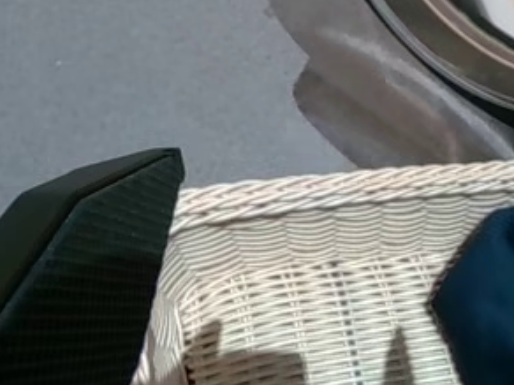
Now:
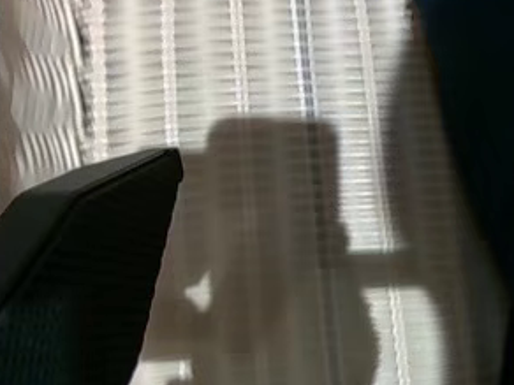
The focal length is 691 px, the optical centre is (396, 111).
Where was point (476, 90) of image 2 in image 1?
[488, 377]
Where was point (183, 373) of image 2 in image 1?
out of view
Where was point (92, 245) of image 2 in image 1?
on the gripper
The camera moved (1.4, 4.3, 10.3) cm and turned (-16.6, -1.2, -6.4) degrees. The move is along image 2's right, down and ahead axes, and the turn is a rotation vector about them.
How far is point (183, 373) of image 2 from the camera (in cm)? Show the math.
In image 1: out of view, so can't triangulate
Estimated depth ≈ 24.0 cm
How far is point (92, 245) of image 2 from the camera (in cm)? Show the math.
In image 1: it moves with the camera, so can't triangulate
Estimated depth ≈ 8.3 cm
